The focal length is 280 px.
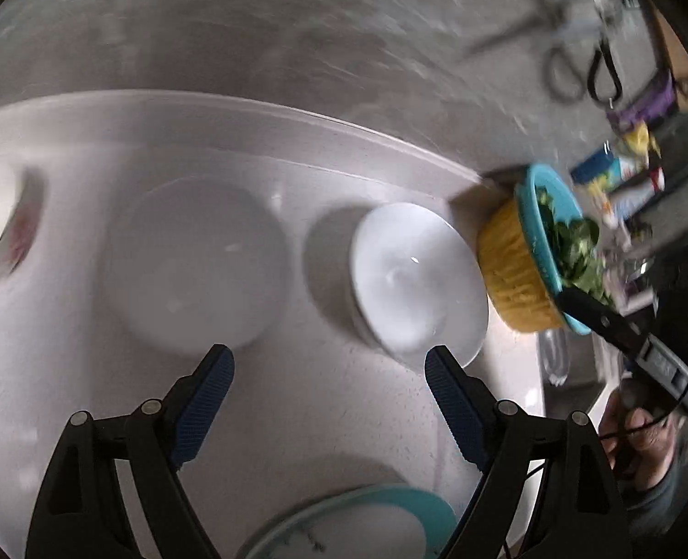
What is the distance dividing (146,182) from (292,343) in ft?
0.618

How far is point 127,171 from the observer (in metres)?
0.186

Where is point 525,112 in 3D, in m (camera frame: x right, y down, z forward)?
(0.229, -0.203, 0.254)

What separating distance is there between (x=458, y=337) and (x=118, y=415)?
30.8cm

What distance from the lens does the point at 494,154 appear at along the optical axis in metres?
0.336

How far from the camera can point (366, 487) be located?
0.617 ft

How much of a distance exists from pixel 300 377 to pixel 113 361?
0.140 m

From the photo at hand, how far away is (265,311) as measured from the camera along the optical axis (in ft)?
0.681

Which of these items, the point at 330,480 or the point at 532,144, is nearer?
the point at 330,480

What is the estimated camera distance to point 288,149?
26.8 centimetres

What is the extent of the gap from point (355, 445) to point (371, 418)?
26 mm

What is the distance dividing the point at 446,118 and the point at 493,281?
0.239 meters

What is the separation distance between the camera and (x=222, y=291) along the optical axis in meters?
0.197

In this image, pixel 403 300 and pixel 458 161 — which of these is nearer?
pixel 403 300

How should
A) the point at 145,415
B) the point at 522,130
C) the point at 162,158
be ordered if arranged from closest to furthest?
the point at 145,415, the point at 162,158, the point at 522,130

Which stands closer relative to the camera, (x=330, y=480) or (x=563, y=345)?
(x=330, y=480)

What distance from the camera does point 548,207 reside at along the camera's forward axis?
323 millimetres

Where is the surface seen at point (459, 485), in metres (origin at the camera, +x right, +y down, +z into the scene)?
(0.123, 0.215, 0.220)

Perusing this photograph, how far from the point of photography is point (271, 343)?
0.201 m

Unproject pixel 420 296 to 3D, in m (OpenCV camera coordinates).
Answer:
(0.078, 0.017, 0.282)

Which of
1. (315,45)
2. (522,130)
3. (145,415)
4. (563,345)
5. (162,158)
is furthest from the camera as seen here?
(563,345)

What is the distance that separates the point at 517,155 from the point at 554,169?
0.121 meters

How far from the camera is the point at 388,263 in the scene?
27.8 cm
